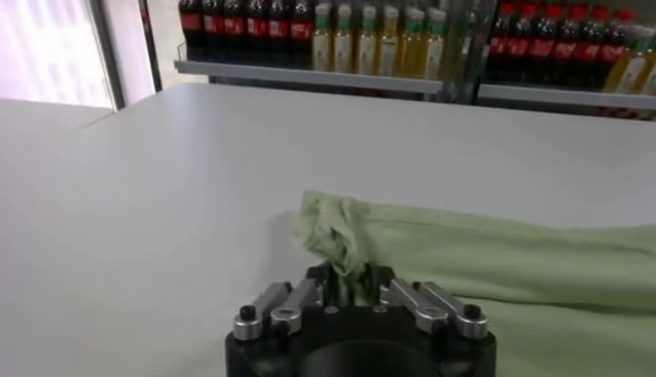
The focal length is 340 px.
### how much farther is pixel column 47, row 71 compared to pixel column 263, row 23
a) 75 centimetres
b) 35 centimetres
c) 158 centimetres
a) 75 centimetres

### how much farther is pixel column 477, row 126 compared to pixel column 572, row 187
a) 29 centimetres
b) 15 centimetres
c) 7 centimetres
b) 15 centimetres

### how much farther is pixel column 108, row 55 compared to pixel column 628, row 267
a) 305 centimetres
b) 148 centimetres
c) 103 centimetres
d) 213 centimetres
b) 148 centimetres

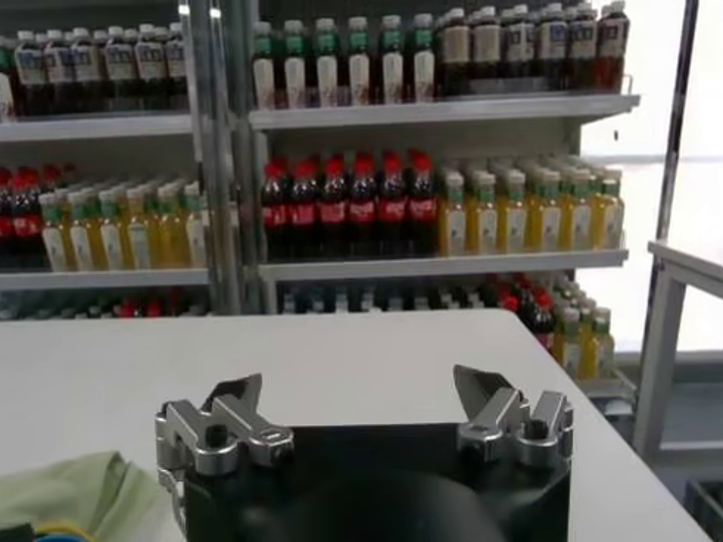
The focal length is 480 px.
### how much farther is pixel column 470, row 280 compared to pixel column 656, row 451
a) 18 centimetres
b) 33 centimetres
b) 33 centimetres

### how much farther is pixel column 645, row 146 compared to pixel column 68, row 53
a) 76 centimetres
b) 38 centimetres
c) 155 centimetres
b) 38 centimetres

